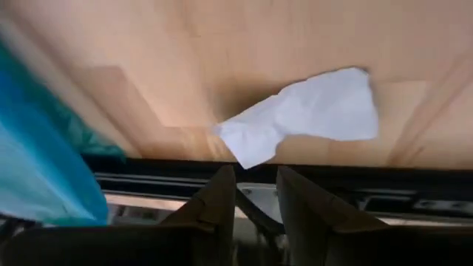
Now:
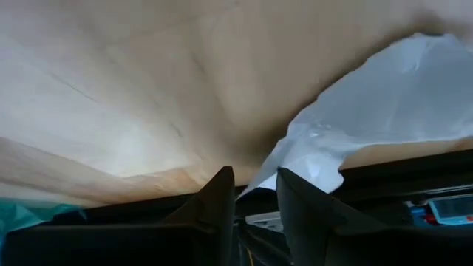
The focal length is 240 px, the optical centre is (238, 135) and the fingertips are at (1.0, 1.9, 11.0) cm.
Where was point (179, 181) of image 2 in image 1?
[197, 142]
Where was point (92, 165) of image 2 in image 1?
[154, 108]
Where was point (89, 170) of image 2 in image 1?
[149, 113]
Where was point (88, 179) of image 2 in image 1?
[144, 123]
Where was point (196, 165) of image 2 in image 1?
[212, 128]
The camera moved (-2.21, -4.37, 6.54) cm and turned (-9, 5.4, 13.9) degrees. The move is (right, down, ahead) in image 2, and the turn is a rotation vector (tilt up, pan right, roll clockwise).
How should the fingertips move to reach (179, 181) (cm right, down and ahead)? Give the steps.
In image 1: (197, 142)
Lens distortion: small
Without the rotation = (197, 142) rotated by (9, -5.4, -13.9) degrees = (172, 117)
Disparity in y = 117 - 181 = -64 px
Pixels from centre = 117 - 135 = -18 px
Depth = (focal length * move down - pixels from centre * move ahead) / disparity = (240 * (-4.37) - (-18) * 6.54) / (-64) = (-1048.8 - (-117.72)) / (-64) = -931.08 / (-64) = 14.5 cm
Right of the camera = (x - centre x) * depth / focal length = (179 - 238) * 14.5 / 240 = -3.6 cm
Down from the camera = (y - centre y) * depth / focal length = (181 - 135) * 14.5 / 240 = 2.8 cm
From the fingertips = (right, down, depth) - fingertips = (-3.6, 2.8, 14.5) - (1.0, 1.9, 11.0) = (-4.6, 0.9, 3.5) cm
Between the fingers? no
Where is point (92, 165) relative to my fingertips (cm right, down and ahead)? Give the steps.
In image 1: (154, 108)
Lens distortion: small
Without the rotation = (154, 108) rotated by (9, -5.4, -13.9) degrees = (116, 93)
Disparity in y = 93 - 165 = -72 px
Pixels from centre = 93 - 135 = -42 px
Depth = (focal length * move down - pixels from centre * move ahead) / disparity = (240 * (-4.37) - (-42) * 6.54) / (-72) = (-1048.8 - (-274.68)) / (-72) = -774.12 / (-72) = 10.8 cm
Right of the camera = (x - centre x) * depth / focal length = (92 - 238) * 10.8 / 240 = -6.6 cm
Down from the camera = (y - centre y) * depth / focal length = (165 - 135) * 10.8 / 240 = 1.4 cm
From the fingertips = (right, down, depth) - fingertips = (-6.6, 1.4, 10.8) - (1.0, 1.9, 11.0) = (-7.6, -0.5, -0.2) cm
Between the fingers? no
